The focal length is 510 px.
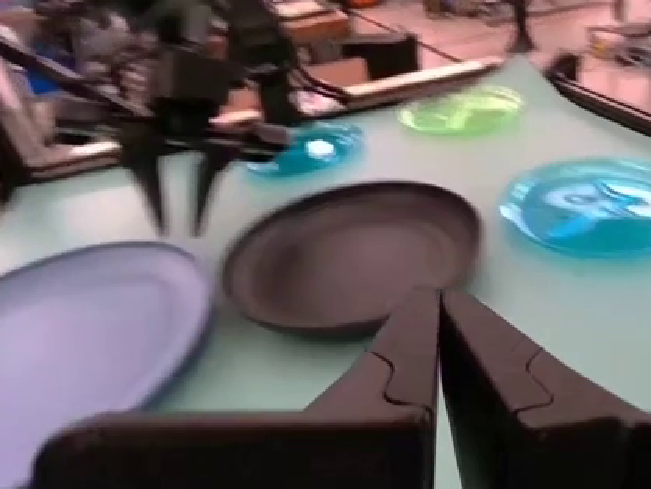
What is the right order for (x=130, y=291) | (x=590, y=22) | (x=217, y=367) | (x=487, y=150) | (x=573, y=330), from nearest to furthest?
(x=573, y=330), (x=217, y=367), (x=130, y=291), (x=487, y=150), (x=590, y=22)

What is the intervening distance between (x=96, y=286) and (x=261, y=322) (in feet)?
0.639

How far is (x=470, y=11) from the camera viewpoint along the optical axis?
465.4cm

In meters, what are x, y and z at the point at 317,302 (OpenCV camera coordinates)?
(-0.004, 0.040, 0.359)

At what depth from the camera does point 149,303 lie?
16.11 inches

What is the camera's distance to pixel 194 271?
0.429 metres

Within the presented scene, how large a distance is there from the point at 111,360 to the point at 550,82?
0.619 m

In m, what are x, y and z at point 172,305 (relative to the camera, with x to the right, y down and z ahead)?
(-0.114, 0.046, 0.400)

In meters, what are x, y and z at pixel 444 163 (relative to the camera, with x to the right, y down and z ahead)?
(0.126, -0.086, 0.522)

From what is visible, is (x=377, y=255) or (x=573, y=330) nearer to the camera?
(x=573, y=330)

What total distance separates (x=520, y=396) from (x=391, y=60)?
8.325 ft

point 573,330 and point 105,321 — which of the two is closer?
point 573,330

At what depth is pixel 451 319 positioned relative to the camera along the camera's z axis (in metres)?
0.086

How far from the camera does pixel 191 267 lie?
43.4 centimetres

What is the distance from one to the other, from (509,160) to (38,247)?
48.6 centimetres

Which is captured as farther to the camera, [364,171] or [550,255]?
[364,171]

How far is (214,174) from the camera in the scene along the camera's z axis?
0.429 meters

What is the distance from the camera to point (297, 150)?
602 mm

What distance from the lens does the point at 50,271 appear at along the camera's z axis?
1.555 ft

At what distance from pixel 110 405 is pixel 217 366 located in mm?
64

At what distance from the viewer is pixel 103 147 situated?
2.483 ft

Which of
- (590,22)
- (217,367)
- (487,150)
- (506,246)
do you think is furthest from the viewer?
(590,22)

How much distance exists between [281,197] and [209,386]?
253 millimetres
